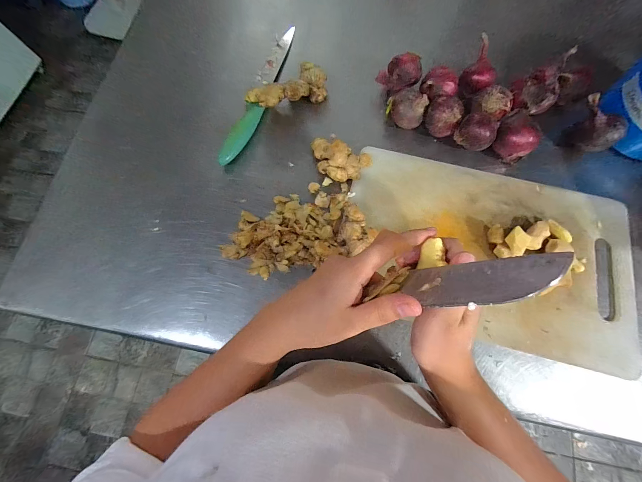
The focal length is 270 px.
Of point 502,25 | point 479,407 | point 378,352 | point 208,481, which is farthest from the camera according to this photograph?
point 502,25

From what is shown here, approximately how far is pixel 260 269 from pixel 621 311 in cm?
48.7

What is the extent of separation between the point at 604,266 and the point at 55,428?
199.7 centimetres

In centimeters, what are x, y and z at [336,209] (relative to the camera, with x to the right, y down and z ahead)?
(2.4, -4.8, 41.3)

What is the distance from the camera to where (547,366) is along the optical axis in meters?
0.350

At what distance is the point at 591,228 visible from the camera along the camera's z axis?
15.63 inches

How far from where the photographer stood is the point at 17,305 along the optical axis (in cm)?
41.8

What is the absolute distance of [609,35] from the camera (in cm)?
89.6

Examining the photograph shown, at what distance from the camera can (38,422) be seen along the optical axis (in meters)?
1.237

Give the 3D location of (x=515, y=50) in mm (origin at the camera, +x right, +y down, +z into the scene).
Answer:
(804, -784, 1132)

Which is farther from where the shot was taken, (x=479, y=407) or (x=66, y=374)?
(x=66, y=374)

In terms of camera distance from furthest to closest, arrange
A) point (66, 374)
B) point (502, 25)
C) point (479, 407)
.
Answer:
point (66, 374) → point (502, 25) → point (479, 407)

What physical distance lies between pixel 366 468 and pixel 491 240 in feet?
1.119

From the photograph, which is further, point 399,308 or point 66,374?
point 66,374

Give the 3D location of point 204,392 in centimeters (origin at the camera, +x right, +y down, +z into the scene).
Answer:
(-10.4, 13.5, 24.5)

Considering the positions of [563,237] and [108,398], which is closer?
[563,237]

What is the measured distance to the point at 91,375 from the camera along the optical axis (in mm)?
1228

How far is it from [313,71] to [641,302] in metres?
0.610

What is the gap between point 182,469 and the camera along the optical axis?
15.5cm

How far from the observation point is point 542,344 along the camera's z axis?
35.1cm

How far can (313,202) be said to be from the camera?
0.417m

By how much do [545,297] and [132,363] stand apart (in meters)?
1.516

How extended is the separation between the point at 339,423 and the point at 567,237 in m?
0.400
